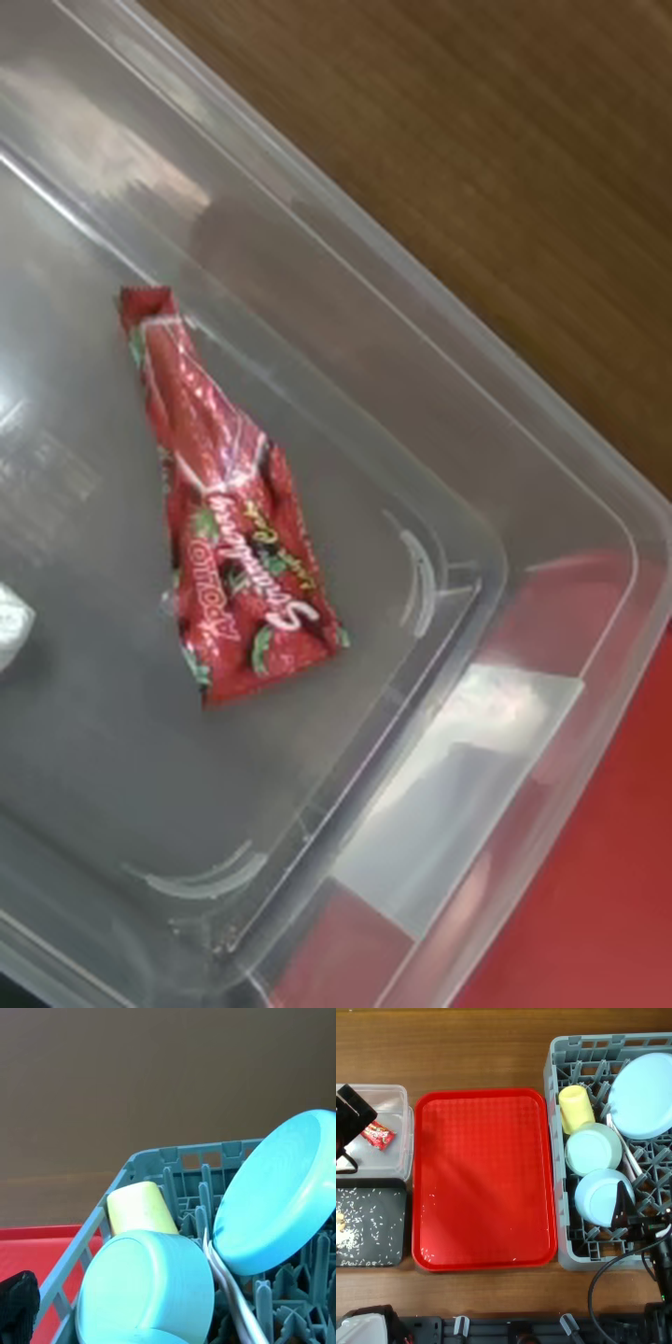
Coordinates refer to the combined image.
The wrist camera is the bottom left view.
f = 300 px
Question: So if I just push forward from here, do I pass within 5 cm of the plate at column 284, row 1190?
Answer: no

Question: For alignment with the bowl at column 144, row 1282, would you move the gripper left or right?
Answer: That's left.

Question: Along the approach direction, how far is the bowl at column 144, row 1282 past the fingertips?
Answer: About 8.6 cm, forward only.

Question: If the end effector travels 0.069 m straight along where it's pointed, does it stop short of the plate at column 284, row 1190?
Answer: yes

